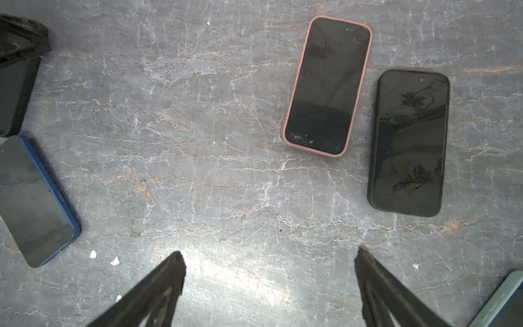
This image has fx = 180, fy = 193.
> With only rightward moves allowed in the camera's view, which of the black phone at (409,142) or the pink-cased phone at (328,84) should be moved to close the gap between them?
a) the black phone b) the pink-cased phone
b) the pink-cased phone
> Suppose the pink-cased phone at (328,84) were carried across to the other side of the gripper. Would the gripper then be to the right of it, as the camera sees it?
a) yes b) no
a) yes
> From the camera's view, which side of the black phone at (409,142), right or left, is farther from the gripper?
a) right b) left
a) right
